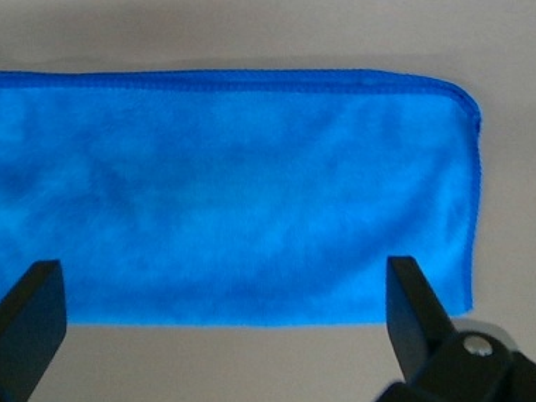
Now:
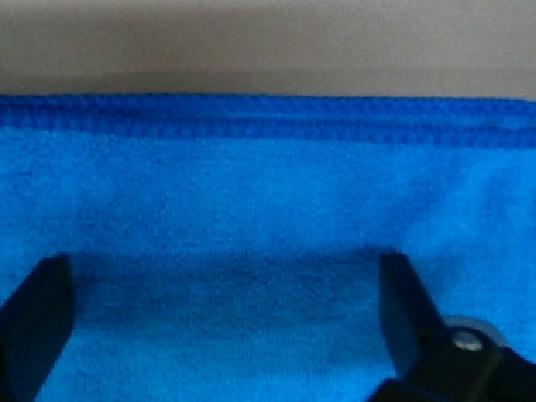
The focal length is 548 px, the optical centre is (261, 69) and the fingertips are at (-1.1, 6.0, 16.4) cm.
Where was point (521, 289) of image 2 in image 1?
[376, 164]
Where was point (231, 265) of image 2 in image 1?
[231, 154]
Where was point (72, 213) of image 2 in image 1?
[153, 129]
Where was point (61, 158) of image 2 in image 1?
[148, 102]
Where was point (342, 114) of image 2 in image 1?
[284, 78]
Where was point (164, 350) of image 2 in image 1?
[199, 197]
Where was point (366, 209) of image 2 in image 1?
[297, 125]
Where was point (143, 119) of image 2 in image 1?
[187, 83]
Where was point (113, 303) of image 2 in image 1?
[174, 173]
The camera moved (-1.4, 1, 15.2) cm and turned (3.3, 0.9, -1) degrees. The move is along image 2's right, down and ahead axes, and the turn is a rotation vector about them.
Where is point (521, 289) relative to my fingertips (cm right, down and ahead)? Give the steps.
Match in image 1: (376, 164)
Lens distortion: small
Corrected for the turn = (376, 164) rotated by (-3.3, -0.9, 1) degrees = (366, 198)
Shift in x = 366 - 521 = -155 px
Pixels from centre = 366 - 261 = 105 px
Depth = (focal length * move right - pixels from centre * move ahead) / shift = (548 * (-1.4) - 105 * 15.2) / (-155) = (-767.2 - 1596) / (-155) = -2363.2 / (-155) = 15.2 cm
Right of the camera = (x - centre x) * depth / focal length = (521 - 261) * 15.2 / 548 = 7.2 cm
Down from the camera = (y - centre y) * depth / focal length = (289 - 69) * 15.2 / 548 = 6.1 cm
From the fingertips = (right, down, depth) - fingertips = (7.2, 6.1, 15.2) - (-1.1, 6.0, 16.4) = (8.3, 0.1, -1.2) cm
Between the fingers? no
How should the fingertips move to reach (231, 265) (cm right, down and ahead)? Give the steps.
Match in image 1: (231, 154)
Lens distortion: small
Corrected for the turn = (231, 154) rotated by (-3.3, -0.9, 1) degrees = (220, 186)
Shift in y = 186 - 265 = -79 px
Pixels from centre = 186 - 69 = 117 px
Depth = (focal length * move down - pixels from centre * move ahead) / shift = (548 * 1 - 117 * 15.2) / (-79) = (548 - 1778.4) / (-79) = -1230.4 / (-79) = 15.6 cm
Right of the camera = (x - centre x) * depth / focal length = (231 - 261) * 15.6 / 548 = -0.9 cm
Down from the camera = (y - centre y) * depth / focal length = (265 - 69) * 15.6 / 548 = 5.6 cm
From the fingertips = (right, down, depth) - fingertips = (-0.9, 5.6, 15.6) - (-1.1, 6.0, 16.4) = (0.2, -0.4, -0.8) cm
Between the fingers? yes
